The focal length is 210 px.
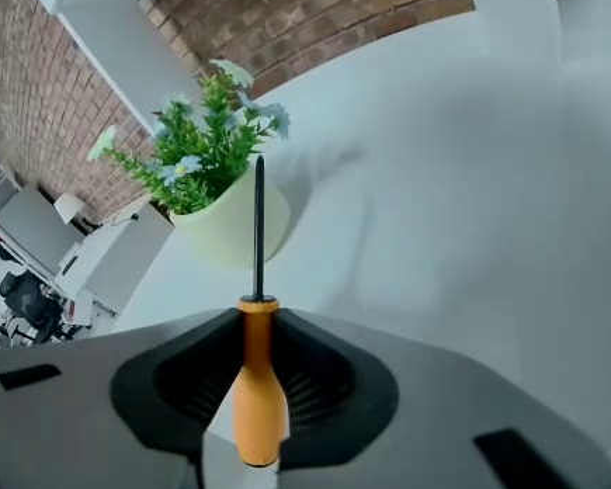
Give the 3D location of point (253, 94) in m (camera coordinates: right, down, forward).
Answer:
(-0.136, -0.431, 0.503)

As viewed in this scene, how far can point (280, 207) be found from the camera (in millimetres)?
208

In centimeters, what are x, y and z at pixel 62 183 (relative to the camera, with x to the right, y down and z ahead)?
(-182.2, -38.6, 91.1)

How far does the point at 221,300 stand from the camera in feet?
0.653

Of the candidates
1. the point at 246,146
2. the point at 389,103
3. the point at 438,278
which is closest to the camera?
the point at 438,278

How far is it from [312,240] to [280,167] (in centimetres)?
16.2

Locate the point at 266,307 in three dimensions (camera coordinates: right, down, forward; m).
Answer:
(-0.019, 0.032, 0.107)

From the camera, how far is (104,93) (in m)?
0.450

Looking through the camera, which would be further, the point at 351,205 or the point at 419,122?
the point at 419,122

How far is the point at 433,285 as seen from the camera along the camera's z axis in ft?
0.439

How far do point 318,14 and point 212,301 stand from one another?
620 mm

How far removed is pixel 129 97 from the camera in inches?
9.83

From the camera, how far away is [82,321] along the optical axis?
96.0cm

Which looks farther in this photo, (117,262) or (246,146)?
(117,262)

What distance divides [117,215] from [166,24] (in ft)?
3.509

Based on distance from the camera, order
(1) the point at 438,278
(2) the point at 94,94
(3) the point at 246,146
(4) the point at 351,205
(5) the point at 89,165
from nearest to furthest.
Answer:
1. (1) the point at 438,278
2. (3) the point at 246,146
3. (4) the point at 351,205
4. (2) the point at 94,94
5. (5) the point at 89,165

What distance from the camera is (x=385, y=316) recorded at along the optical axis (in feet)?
0.448

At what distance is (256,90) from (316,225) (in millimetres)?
524

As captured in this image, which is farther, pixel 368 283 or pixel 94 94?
pixel 94 94

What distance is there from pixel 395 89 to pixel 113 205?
161.1 centimetres

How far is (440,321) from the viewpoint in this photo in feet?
0.397

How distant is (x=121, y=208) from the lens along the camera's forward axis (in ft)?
3.317

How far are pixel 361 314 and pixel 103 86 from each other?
104.5 cm
